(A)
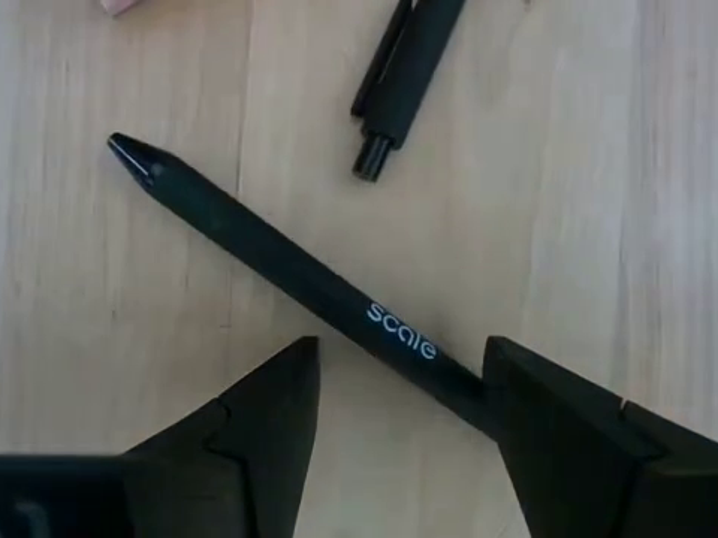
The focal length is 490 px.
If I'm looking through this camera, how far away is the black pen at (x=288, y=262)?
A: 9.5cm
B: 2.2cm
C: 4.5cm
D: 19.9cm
A: 9.5cm

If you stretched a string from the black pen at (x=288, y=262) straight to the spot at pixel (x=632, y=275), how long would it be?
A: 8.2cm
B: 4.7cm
A: 8.2cm

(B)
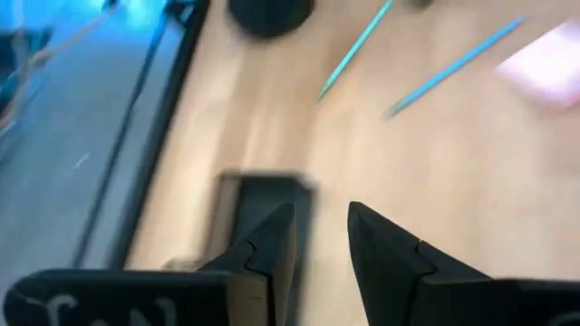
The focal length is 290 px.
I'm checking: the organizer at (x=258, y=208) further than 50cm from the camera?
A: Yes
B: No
B: No

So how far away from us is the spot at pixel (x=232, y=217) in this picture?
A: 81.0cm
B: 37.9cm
B: 37.9cm

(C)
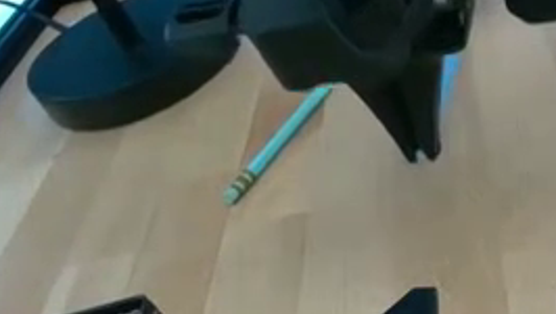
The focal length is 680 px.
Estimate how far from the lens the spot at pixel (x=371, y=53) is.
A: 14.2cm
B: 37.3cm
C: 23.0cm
C: 23.0cm

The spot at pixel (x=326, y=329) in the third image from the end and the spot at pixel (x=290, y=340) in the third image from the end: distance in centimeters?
0.8cm.

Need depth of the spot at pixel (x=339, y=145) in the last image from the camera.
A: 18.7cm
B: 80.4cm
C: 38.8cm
C: 38.8cm

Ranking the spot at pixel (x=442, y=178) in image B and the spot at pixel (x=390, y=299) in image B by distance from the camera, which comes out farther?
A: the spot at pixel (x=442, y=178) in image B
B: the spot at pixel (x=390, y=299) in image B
A: the spot at pixel (x=442, y=178) in image B

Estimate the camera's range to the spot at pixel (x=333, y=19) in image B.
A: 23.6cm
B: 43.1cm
B: 43.1cm

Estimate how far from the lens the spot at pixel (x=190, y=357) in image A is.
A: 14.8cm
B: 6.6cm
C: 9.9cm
C: 9.9cm

